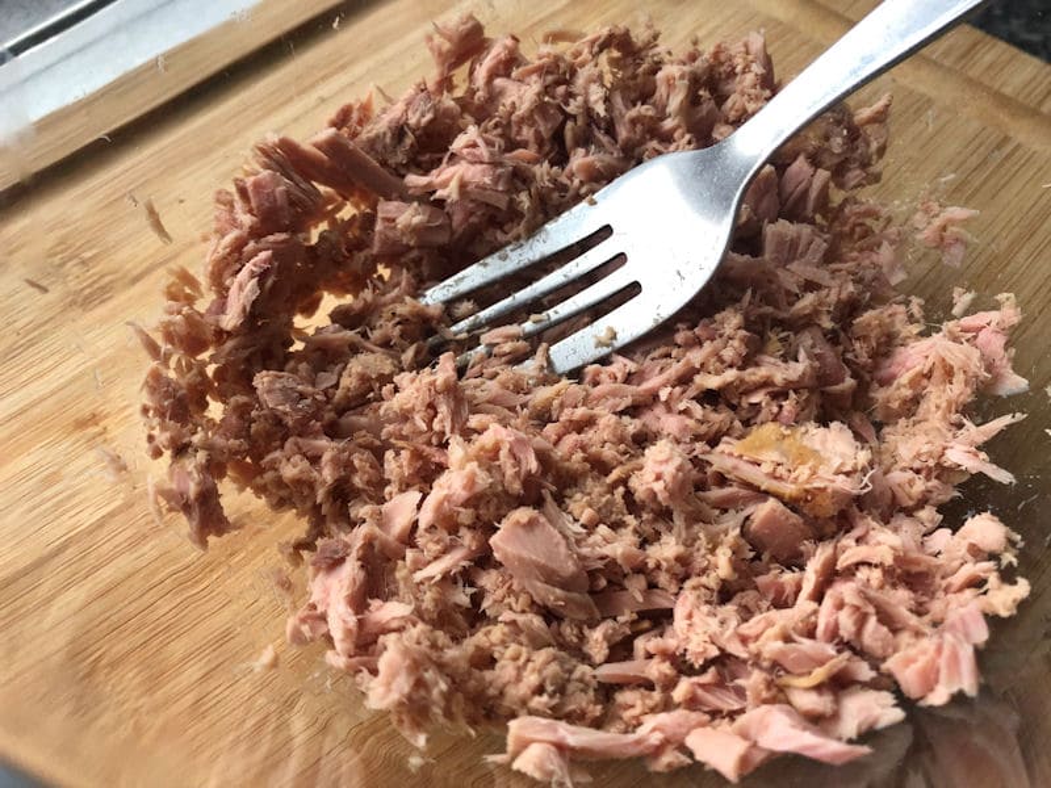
What's the camera depth reading for the tuna chunk at <543, 564>, in millimeters?
roughly 257 millimeters

Give the depth of the fork tine at <522, 254> relative to the camera. Measure in millimeters.
roughly 300 millimeters

So how far is the surface at <179, 76> from the tuna chunk at <543, 564>, in millimeters?
roughly 140 millimeters

Please verify whether the lens is less than 700 millimeters from the surface at <939, 390>.
yes

Work out how far the surface at <205, 472> is from the camera's viewpoint. Measure in millimeters.
roughly 272 millimeters

Which of the surface at <841, 606> and the surface at <179, 76> is the camera farther from?
the surface at <179, 76>

